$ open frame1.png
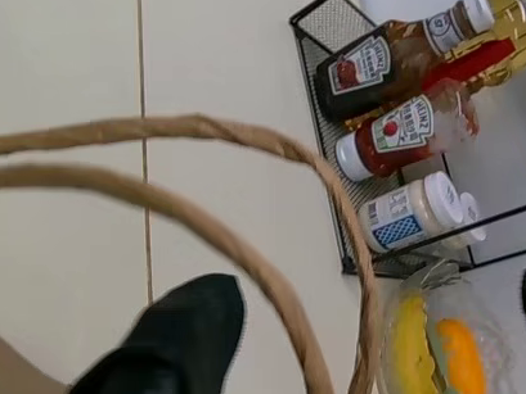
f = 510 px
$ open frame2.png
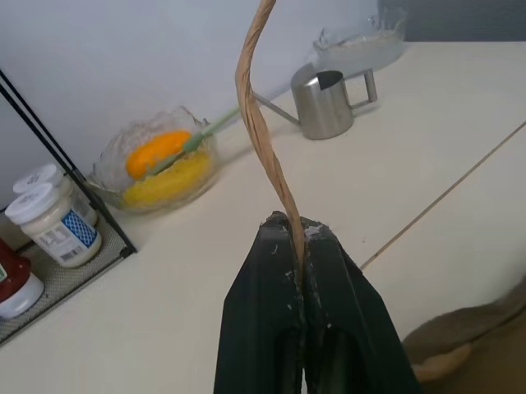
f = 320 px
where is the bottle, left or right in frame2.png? Left.
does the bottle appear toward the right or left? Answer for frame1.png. Right.
